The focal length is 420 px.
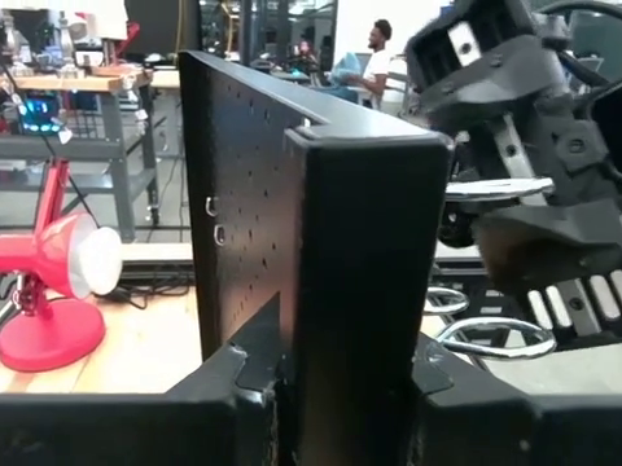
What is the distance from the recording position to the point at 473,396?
5.7cm

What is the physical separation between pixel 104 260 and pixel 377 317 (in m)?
0.514

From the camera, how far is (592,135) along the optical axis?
0.205 m

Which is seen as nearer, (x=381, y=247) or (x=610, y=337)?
(x=381, y=247)

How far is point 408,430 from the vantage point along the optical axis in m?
0.067

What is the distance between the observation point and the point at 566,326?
8.32 inches

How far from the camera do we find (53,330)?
0.533 metres

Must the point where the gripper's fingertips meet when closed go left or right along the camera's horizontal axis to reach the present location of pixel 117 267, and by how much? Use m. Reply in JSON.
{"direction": "left", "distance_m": 0.253}

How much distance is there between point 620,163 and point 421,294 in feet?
0.693

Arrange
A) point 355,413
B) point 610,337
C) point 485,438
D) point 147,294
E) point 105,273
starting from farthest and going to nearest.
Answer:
point 147,294
point 105,273
point 610,337
point 355,413
point 485,438

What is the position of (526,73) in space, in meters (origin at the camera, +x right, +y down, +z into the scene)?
(0.104, -0.077, 0.208)

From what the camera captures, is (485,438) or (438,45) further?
(438,45)

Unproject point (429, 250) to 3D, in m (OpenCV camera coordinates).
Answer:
(0.017, 0.003, 0.062)

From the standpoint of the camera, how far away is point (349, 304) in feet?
0.204

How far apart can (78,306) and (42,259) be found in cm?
13.4

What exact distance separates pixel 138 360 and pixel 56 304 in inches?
6.11

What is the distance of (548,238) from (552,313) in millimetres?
39

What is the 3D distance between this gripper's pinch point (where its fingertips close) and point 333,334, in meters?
0.047

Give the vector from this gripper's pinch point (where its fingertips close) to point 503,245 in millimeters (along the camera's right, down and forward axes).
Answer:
(93, -14, 106)

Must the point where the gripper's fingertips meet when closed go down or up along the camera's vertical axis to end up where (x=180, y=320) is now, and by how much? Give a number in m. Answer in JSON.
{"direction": "down", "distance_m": 0.112}

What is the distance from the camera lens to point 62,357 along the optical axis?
0.510 metres

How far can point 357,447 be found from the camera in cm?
7.0

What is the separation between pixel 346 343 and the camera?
0.209 ft

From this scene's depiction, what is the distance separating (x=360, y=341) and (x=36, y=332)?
602 mm

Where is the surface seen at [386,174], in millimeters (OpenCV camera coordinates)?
(10, -8, 57)

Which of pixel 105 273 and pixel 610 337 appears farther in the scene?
pixel 105 273

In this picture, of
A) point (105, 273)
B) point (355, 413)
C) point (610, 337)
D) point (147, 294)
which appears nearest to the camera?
point (355, 413)
